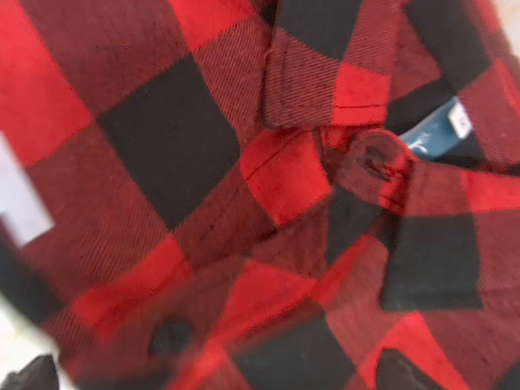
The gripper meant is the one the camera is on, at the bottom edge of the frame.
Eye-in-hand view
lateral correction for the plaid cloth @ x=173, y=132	Left
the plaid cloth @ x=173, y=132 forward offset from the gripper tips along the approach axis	1.7 inches
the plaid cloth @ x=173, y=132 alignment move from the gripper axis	Left 0.6 inches, then up 2.2 inches
